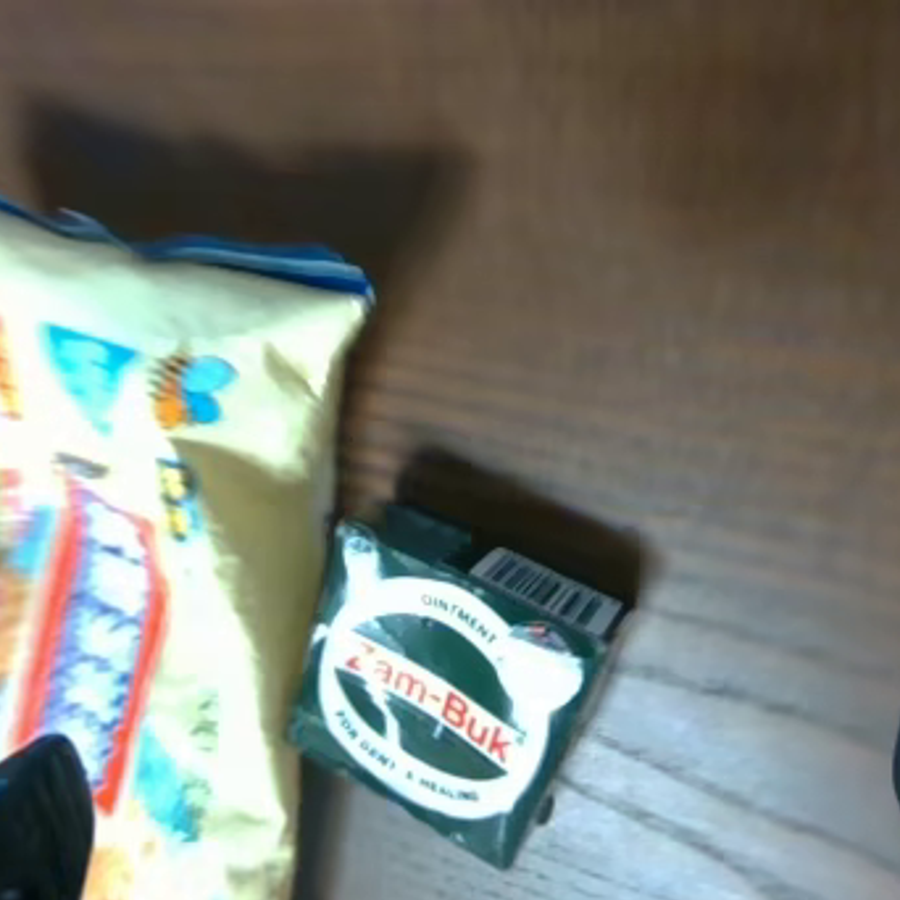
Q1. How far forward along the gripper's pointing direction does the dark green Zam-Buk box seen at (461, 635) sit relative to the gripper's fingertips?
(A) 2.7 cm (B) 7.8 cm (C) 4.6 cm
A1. (B)

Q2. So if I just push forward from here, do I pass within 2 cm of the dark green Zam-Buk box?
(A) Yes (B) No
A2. (B)

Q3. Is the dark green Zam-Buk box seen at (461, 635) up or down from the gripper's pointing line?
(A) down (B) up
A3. (A)

